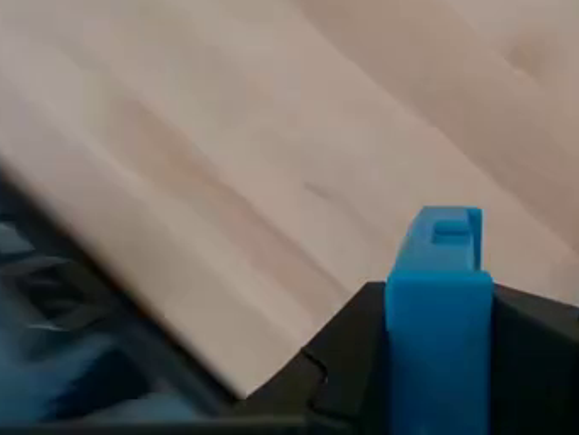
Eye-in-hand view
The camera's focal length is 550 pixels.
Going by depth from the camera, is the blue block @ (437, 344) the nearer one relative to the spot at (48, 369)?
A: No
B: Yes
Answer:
B
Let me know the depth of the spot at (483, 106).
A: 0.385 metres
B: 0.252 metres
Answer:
B
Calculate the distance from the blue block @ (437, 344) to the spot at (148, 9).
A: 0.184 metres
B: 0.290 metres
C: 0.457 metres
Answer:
B
